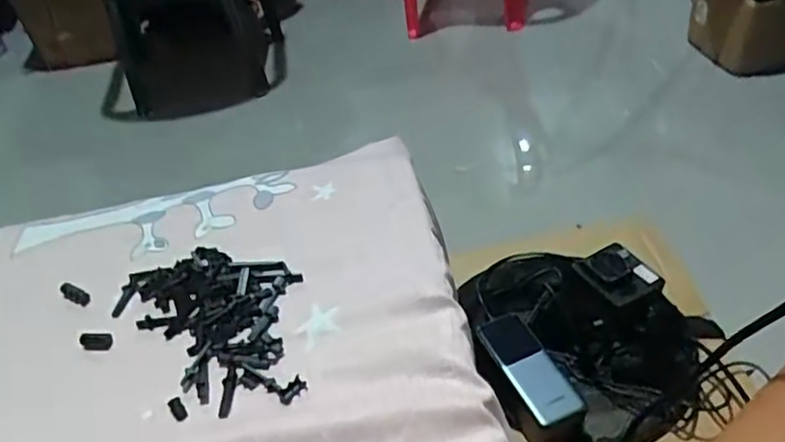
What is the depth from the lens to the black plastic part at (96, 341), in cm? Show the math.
Edges: (79, 341), (113, 341)
Physical span across the view ≈ 2.4 cm
Span in pixels = 113 - 79 = 34 px
Focal length ≈ 650 px
Distance from the camera = focal length * physical span / span in pixels = 650 * 2.4 / 34 = 45.9 cm
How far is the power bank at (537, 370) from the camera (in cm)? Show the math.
Edges: (492, 319), (564, 419)
Physical span across the view ≈ 12.4 cm
Span in pixels = sqrt((564 - 492)^2 + (419 - 319)^2) = 123 px
Distance from the camera = focal length * physical span / span in pixels = 650 * 12.4 / 123 = 65.5 cm
